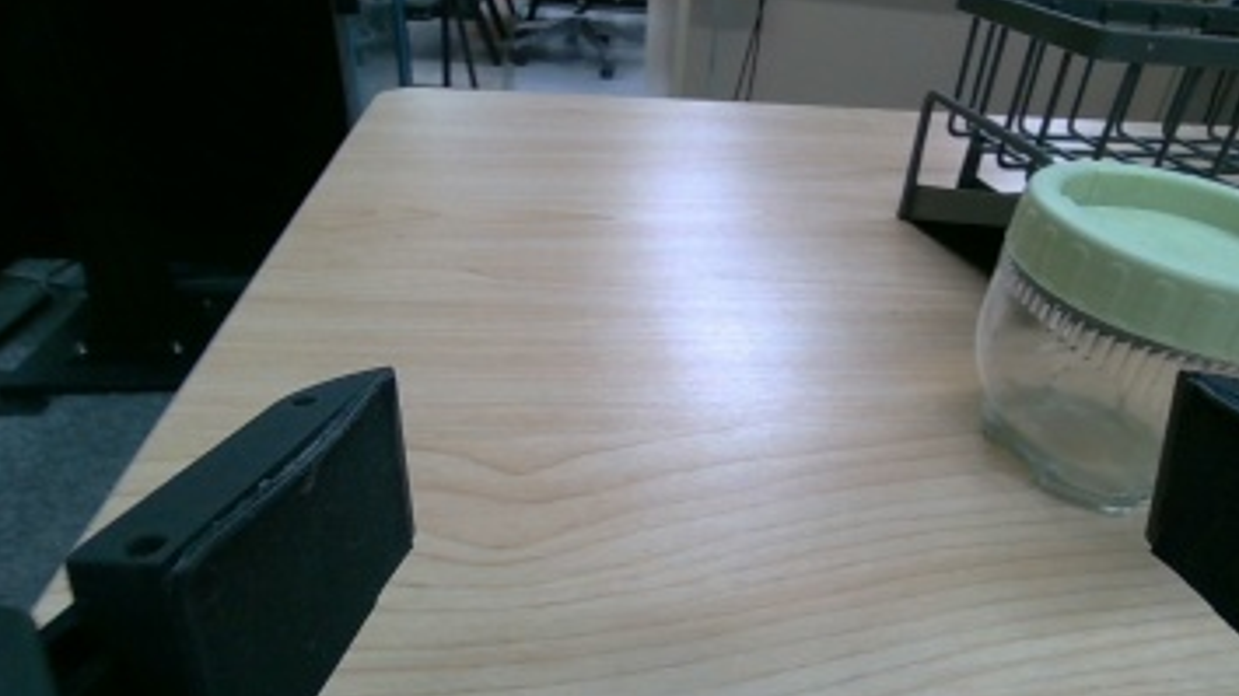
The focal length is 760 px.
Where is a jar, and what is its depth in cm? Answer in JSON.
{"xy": [1163, 278], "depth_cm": 16.0}
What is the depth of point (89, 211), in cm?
110.4
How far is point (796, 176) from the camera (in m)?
0.394
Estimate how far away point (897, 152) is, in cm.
44.8
